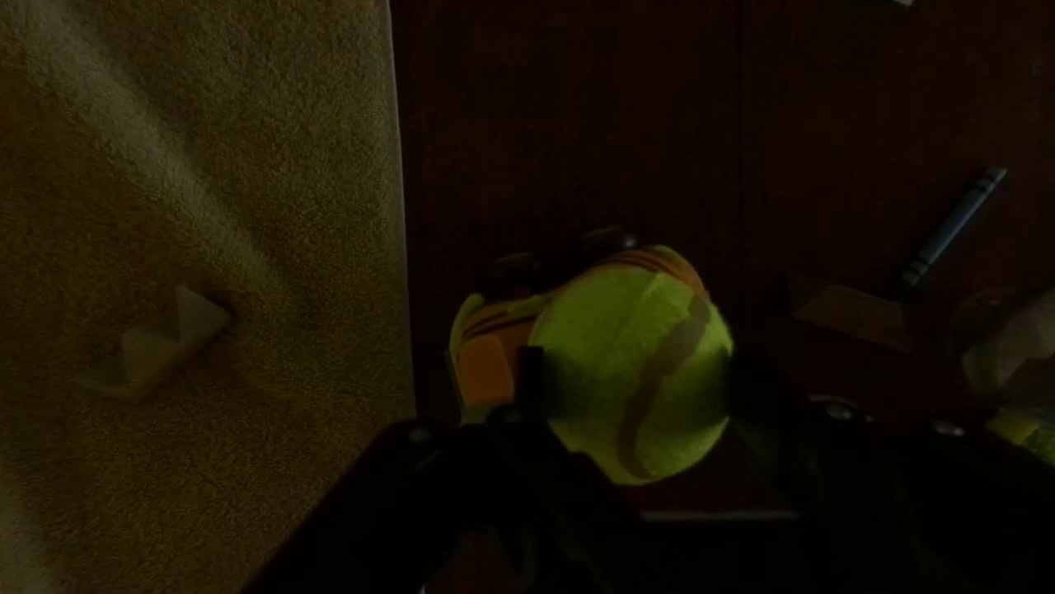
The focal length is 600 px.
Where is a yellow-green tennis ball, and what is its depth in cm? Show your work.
Location: (631, 335)
Edge pixels: (612, 266), (664, 476)
Apparent size = √((664 - 612)² + (476 - 266)²) = 216 px
Real size ≈ 6.0 cm
Depth = focal length · real size / apparent size = 600 · 6.0 / 216 = 16.7 cm
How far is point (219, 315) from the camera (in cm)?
26.9
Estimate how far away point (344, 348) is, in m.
0.283
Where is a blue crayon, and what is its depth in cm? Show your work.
Location: (987, 184)
Edge pixels: (897, 293), (999, 168)
Apparent size = √((999 - 897)² + (293 - 168)²) = 161 px
Real size ≈ 7.8 cm
Depth = focal length · real size / apparent size = 600 · 7.8 / 161 = 29.1 cm
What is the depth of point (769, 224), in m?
0.303
